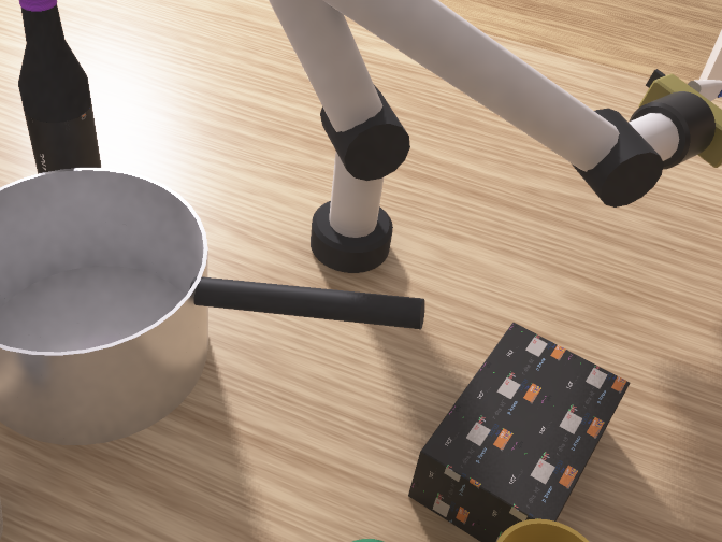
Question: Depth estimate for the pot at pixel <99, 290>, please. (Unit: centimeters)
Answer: 74.8 centimeters

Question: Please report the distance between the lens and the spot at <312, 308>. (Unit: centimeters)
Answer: 59.7 centimeters

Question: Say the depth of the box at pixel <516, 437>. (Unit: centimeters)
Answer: 61.2 centimeters

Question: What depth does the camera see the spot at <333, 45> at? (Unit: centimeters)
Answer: 62.6 centimeters

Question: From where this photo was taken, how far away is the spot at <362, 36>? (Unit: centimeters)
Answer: 110.7 centimeters

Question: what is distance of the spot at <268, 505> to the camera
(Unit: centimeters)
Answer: 62.3 centimeters

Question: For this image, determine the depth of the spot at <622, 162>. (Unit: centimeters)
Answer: 70.1 centimeters

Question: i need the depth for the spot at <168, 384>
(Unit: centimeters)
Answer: 64.2 centimeters

